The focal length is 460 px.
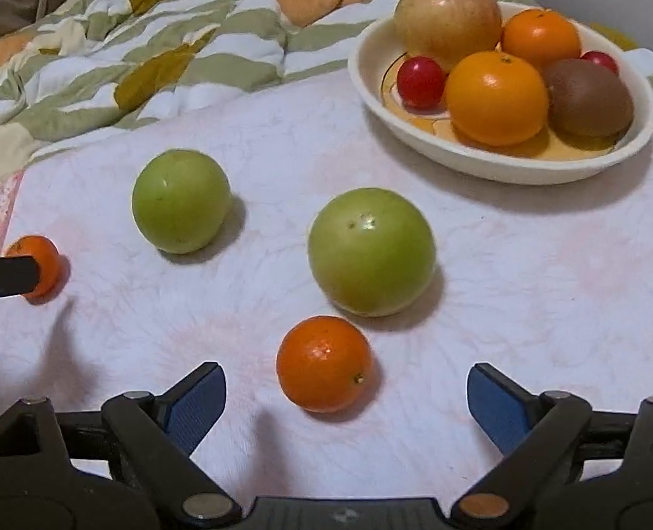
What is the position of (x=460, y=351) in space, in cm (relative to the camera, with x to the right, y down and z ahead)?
(5.7, 3.8, 19.5)

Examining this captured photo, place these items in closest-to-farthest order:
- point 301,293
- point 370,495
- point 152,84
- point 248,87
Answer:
point 370,495 < point 301,293 < point 248,87 < point 152,84

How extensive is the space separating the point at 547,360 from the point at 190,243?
17.7cm

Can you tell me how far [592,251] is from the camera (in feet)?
0.704

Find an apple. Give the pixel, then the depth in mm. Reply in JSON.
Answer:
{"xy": [448, 23], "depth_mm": 258}

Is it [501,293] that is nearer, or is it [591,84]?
[501,293]

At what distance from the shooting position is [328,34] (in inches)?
29.02

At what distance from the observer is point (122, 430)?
0.078 m

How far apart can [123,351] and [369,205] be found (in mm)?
137

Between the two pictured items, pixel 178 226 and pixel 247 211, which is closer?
pixel 178 226

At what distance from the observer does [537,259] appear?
0.709 ft

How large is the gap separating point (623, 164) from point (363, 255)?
0.630ft

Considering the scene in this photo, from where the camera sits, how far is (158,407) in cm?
10.1

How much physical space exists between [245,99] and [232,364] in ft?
0.660

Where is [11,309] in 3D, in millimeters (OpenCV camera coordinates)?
(-190, 27, 237)

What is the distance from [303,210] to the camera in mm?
251

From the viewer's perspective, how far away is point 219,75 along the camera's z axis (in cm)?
59.7

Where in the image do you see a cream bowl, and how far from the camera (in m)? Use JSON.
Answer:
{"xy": [502, 167], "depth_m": 0.211}

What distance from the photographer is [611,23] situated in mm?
725
